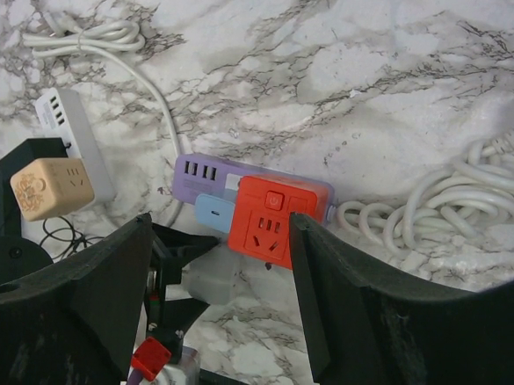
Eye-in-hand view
The gap from the gripper tips to the purple power strip at pixel (200, 174) is around 201 mm.
